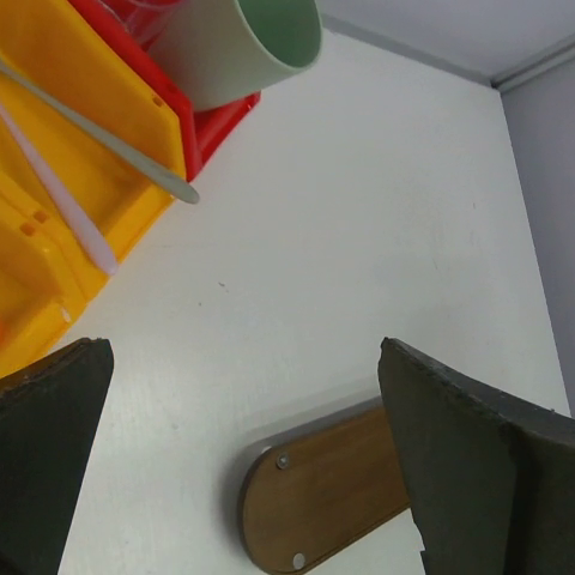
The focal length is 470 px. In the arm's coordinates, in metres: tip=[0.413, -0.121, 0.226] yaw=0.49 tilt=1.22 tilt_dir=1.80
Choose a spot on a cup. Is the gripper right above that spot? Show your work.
Cup: at (224, 50)
Spot straight below the gripper: (66, 383)
Offset right in the image: about 0.048 m
Offset up in the image: about 0.205 m
Image right, in the arm's axes = (cos(yaw), sin(yaw)) = (cos(0.49), sin(0.49)) = (0.882, 0.471)
Image up, in the arm's axes = (-sin(yaw), cos(yaw)) = (-0.471, 0.882)
Move = offset right * image right + offset up * image up = 0.048 * (0.882, 0.471) + 0.205 * (-0.471, 0.882) = (-0.054, 0.203) m
Goal = tip + move = (0.413, -0.121) + (-0.054, 0.203) = (0.359, 0.082) m
Length of the move = sqrt((-0.054)^2 + 0.203^2) = 0.210 m
Lined up (within 0.02 m)? 0.210 >= 0.02, so no
